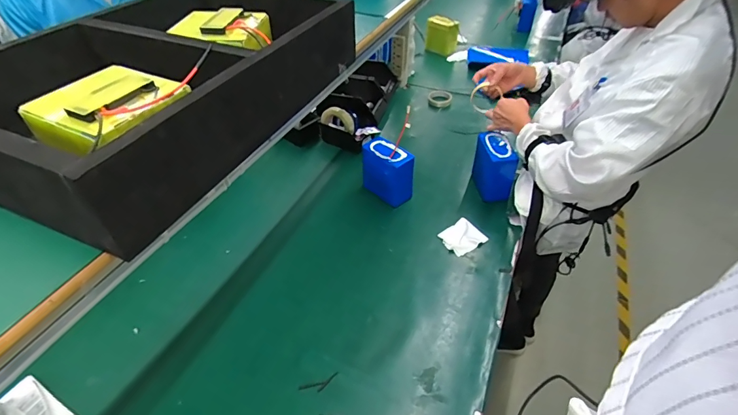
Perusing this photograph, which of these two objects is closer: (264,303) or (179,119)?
(179,119)

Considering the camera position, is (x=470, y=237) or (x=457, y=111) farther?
(x=457, y=111)

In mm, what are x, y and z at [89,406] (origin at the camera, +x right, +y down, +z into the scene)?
(-550, 393, 767)

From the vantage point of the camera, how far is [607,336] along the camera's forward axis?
207.9 cm

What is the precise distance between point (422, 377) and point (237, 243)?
1.993ft

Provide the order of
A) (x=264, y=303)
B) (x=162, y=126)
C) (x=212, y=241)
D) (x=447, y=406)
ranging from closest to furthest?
(x=162, y=126) → (x=447, y=406) → (x=264, y=303) → (x=212, y=241)

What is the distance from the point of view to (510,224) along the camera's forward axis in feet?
3.612

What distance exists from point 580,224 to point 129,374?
1.140 m

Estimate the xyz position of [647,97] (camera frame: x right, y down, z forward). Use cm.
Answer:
(50.8, -20.1, 71.0)

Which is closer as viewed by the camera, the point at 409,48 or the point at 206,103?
the point at 206,103

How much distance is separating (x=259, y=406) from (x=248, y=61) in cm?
60.0

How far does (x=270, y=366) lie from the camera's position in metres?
0.774

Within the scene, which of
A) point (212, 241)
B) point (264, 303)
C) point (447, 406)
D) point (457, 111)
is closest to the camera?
point (447, 406)

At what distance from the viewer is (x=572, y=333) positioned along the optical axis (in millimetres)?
2120

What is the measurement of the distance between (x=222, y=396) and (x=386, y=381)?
0.312 meters

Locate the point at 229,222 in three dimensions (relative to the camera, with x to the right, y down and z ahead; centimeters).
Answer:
(-38.9, 4.1, 108.9)

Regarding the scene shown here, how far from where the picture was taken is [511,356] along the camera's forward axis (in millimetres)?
1660

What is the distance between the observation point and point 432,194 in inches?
47.10

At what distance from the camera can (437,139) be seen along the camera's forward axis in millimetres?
1457

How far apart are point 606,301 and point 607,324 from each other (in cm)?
13.5

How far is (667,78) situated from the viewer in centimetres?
68.8

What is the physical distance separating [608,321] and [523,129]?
1.621 metres

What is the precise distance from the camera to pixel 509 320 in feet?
5.388
